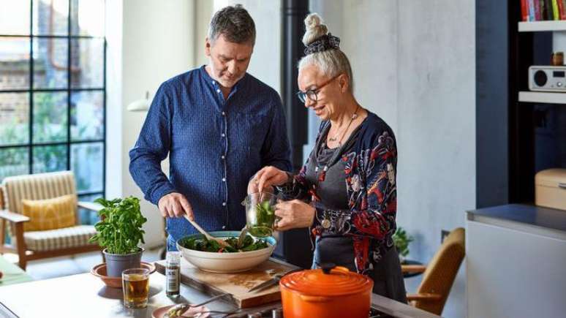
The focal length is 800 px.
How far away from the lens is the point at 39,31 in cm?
713

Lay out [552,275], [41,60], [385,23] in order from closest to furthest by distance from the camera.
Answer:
[552,275]
[385,23]
[41,60]

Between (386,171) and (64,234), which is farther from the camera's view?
(64,234)

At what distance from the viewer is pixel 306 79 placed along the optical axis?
2.63m

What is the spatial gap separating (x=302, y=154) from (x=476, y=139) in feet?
5.76

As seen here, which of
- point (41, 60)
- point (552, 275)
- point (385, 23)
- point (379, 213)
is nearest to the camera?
point (379, 213)

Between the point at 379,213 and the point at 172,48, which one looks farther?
the point at 172,48

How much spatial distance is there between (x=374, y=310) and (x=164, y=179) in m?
1.03

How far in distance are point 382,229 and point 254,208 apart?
395mm

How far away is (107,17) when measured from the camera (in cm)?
734

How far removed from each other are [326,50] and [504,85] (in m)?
1.73

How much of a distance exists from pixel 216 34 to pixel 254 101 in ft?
1.18

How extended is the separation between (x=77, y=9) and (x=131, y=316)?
5.65 metres

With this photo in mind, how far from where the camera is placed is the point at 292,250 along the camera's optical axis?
560 cm

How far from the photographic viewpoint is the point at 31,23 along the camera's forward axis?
708 centimetres

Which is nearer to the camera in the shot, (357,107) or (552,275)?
(357,107)

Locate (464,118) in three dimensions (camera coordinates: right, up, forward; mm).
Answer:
(1156, 256, 5059)

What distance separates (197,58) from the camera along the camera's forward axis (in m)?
7.78

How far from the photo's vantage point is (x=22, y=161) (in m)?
7.16

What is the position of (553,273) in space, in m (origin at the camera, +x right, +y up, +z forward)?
(1.22, -0.52, 3.58)

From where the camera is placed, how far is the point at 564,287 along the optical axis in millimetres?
3549

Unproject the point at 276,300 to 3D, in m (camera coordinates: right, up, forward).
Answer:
(-0.02, -0.40, 2.28)

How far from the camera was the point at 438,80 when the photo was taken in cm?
521
